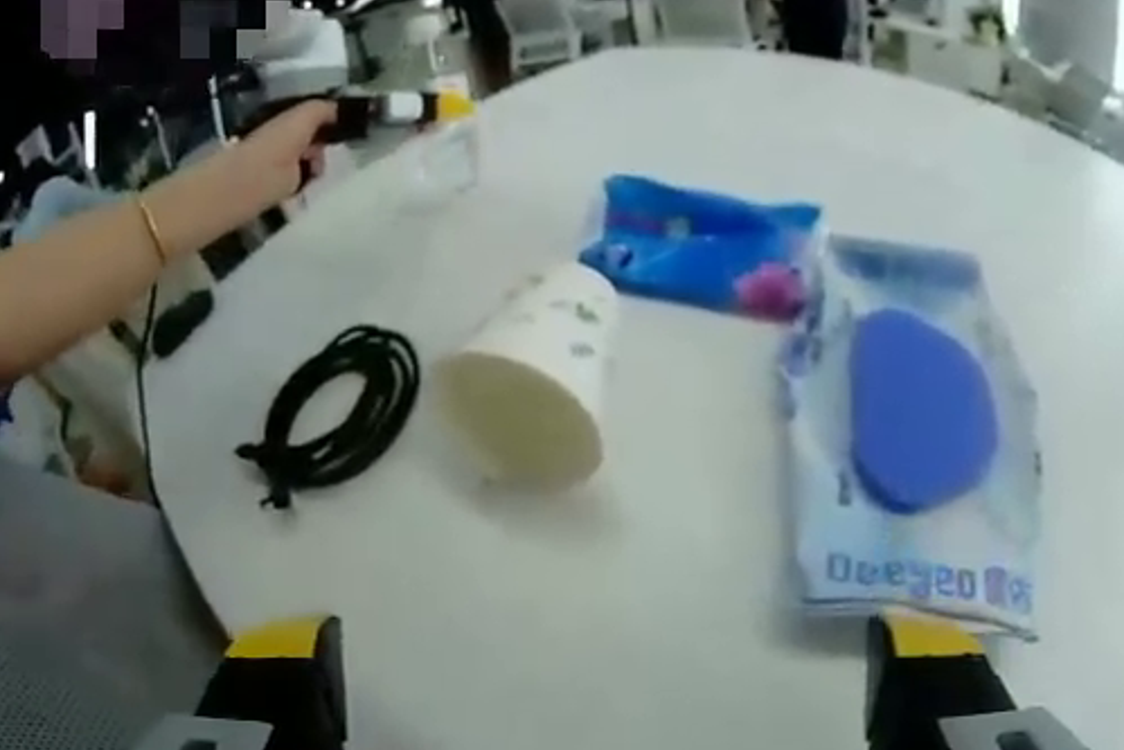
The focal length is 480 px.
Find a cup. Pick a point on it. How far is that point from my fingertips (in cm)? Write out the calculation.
Where the fingertips would meet: at (639, 609), depth ≈ 12.8 cm
Cup: at (537, 372), depth ≈ 14.9 cm
Forward = object depth - fingertip depth = 14.9 - 12.8 = 2.1 cm
Right of the fingertips ≈ -3.1 cm
Down from the fingertips ≈ -6.8 cm
Total distance = √(forward² + right² + down²) = √(2.1² + (-3.1)² + (-6.8)²) = 7.8 cm
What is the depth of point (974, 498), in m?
0.14
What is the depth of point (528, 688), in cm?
14.4
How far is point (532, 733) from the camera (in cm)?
13.3
